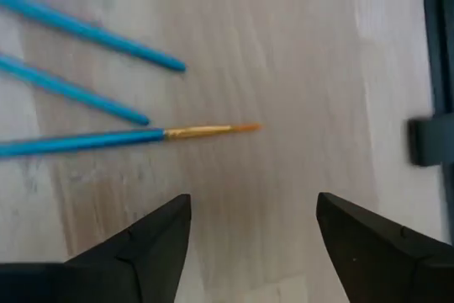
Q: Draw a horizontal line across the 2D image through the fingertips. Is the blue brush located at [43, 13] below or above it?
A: Above.
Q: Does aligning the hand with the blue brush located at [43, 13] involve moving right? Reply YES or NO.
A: NO.
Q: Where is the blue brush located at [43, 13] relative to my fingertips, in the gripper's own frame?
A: Left 7.3 cm, up 6.9 cm, forward 0.7 cm.
